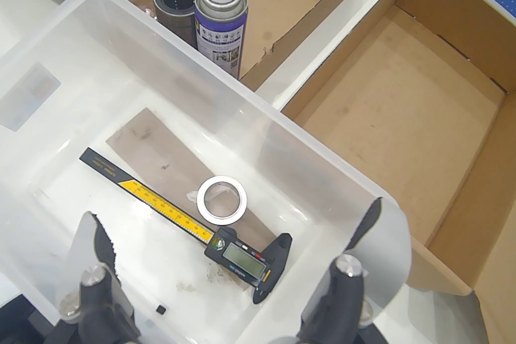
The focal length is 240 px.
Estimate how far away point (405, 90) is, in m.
0.283
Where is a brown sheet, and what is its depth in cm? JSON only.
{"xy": [154, 148], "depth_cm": 25.4}
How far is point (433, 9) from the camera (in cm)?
28.2
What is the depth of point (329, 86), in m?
0.278
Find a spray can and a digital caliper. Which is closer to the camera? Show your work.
Spray can: at (220, 30), depth ≈ 18.8 cm
Digital caliper: at (184, 218), depth ≈ 23.4 cm
Compare the depths: 18.8 < 23.4
Closer to the camera: spray can
